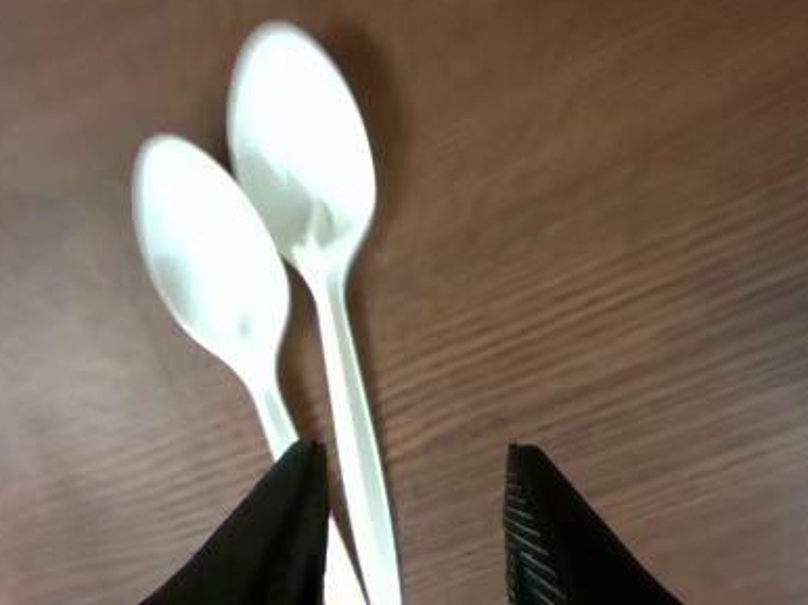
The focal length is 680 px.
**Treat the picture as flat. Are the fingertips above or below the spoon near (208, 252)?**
Below.

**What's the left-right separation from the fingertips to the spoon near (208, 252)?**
2.3 inches left.

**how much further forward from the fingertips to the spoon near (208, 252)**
3.7 inches.

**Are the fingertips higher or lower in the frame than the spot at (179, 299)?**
Lower.

